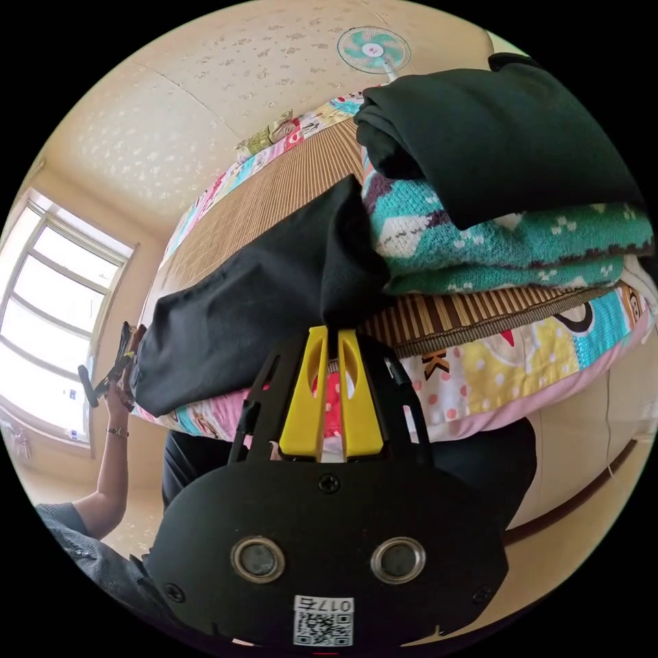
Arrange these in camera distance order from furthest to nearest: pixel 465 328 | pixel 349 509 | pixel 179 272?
1. pixel 179 272
2. pixel 465 328
3. pixel 349 509

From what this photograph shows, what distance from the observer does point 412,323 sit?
0.481ft

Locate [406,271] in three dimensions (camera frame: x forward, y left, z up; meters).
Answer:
(0.112, -0.049, 0.042)

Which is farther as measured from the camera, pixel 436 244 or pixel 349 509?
pixel 436 244

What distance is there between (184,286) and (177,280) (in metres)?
0.12

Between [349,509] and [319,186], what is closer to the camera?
[349,509]

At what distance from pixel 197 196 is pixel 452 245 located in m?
1.83

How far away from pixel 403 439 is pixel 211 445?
56.8 cm

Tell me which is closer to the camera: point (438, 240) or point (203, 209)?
point (438, 240)

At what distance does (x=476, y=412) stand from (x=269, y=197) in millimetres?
522

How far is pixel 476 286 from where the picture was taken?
11.2 centimetres

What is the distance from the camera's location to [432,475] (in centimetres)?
4.4

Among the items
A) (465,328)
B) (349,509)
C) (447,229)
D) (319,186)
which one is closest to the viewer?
(349,509)

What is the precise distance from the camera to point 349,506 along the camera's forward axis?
39 millimetres

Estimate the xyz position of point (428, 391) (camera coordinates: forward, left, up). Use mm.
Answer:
(129, -74, -40)

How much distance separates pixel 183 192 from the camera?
0.99 meters

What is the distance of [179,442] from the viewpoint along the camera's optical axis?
1.283ft

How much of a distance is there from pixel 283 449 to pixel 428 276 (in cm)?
13.6

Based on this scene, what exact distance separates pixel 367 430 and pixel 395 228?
11.2 cm

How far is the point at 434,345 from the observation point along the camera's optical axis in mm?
134

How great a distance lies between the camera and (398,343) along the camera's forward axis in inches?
5.76

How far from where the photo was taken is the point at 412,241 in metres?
0.10

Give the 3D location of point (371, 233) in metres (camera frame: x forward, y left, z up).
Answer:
(0.125, -0.031, 0.075)
